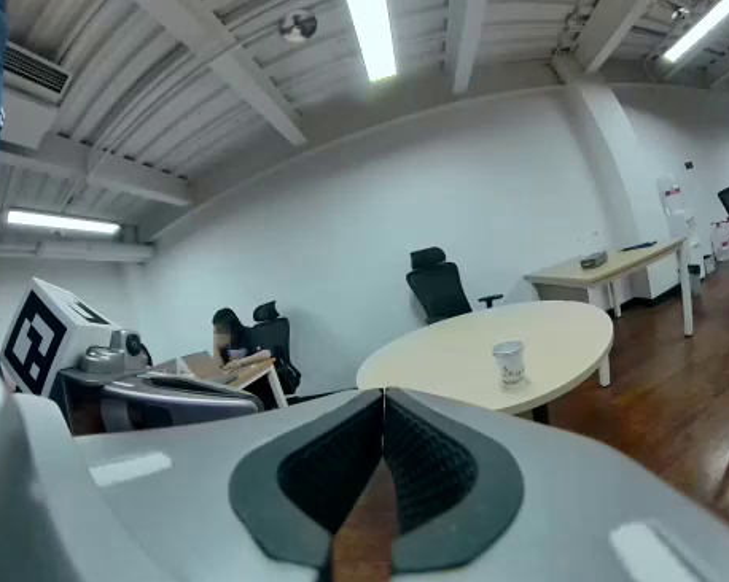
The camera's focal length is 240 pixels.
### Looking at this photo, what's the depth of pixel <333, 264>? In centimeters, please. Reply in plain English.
Somewhere near 214 cm.

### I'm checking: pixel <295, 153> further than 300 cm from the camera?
no

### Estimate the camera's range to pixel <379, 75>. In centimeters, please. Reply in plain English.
110 cm.

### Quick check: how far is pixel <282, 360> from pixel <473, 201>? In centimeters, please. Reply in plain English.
They're about 213 cm apart.

